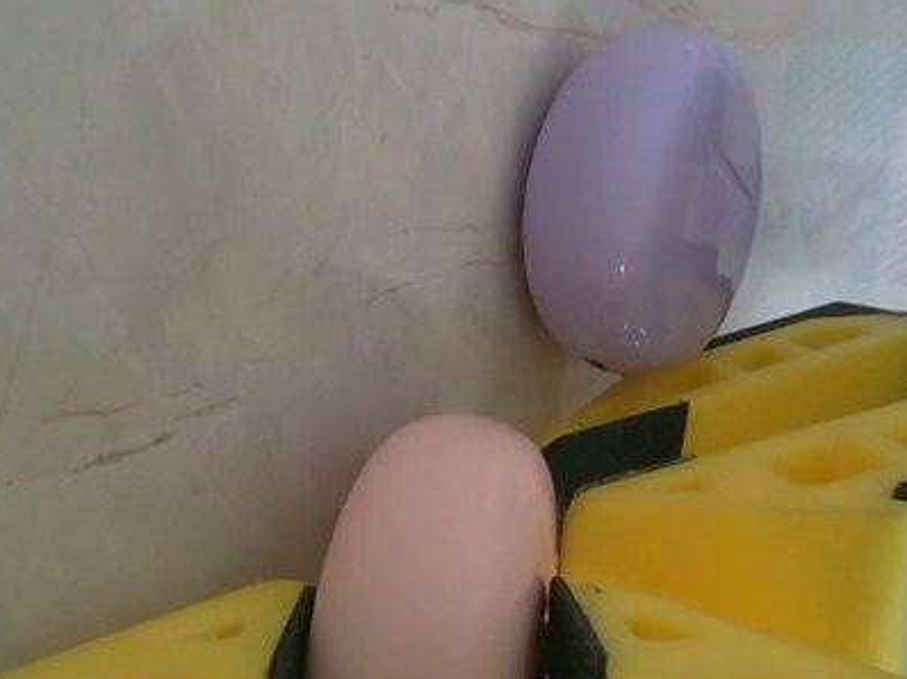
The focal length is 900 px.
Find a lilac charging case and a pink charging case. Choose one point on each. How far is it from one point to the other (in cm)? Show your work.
Lilac charging case: at (643, 199), depth ≈ 11.1 cm
Pink charging case: at (420, 529), depth ≈ 8.0 cm
Difference across the image ≈ 4.3 cm
Depth difference = 11.1 − 8.0 = 3.1 cm
Straight-line distance = √(difference across the image² + depth difference²) = √(4.3² + 3.1²) = 5.3 cm
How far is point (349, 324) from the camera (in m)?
0.10
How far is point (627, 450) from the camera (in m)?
0.12
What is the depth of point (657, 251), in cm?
11.4
